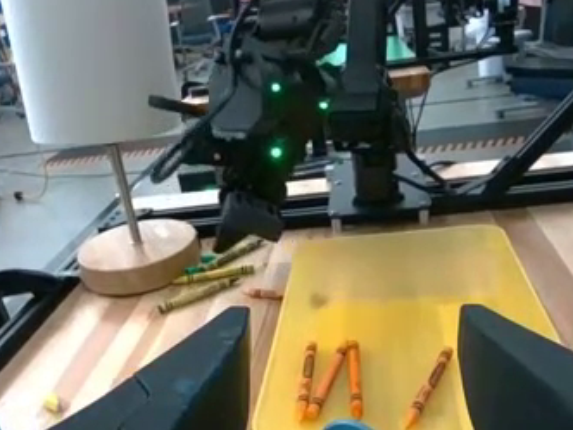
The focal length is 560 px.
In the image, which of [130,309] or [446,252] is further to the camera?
[130,309]

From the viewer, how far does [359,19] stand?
636mm

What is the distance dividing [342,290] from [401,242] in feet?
0.251

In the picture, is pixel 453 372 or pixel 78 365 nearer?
pixel 453 372

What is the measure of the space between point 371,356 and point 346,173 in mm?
384

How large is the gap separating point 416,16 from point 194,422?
209.4cm

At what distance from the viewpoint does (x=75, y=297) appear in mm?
648

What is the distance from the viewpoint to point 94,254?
2.173 feet

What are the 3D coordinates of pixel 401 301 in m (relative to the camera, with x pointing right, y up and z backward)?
(0.109, -0.082, -0.523)

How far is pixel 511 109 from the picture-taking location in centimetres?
358.8

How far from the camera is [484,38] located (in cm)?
182.8

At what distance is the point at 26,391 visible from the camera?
0.496 m

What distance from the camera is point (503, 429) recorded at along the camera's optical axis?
83 mm

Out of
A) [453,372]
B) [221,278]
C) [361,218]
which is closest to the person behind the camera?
[453,372]

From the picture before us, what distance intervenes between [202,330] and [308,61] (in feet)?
1.410

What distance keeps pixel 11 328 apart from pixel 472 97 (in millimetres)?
3651

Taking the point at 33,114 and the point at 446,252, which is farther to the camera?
the point at 33,114

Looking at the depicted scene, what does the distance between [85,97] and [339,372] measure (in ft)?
1.124

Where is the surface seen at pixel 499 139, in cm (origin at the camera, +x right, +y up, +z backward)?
(129.3, 45.7, -335.0)

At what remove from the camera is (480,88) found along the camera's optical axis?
375.2 cm

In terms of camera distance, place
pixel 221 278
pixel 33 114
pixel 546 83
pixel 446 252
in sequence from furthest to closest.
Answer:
pixel 546 83, pixel 221 278, pixel 33 114, pixel 446 252

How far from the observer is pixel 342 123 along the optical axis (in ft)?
2.140

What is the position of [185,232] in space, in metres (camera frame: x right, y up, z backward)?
(-0.122, -0.022, -0.687)
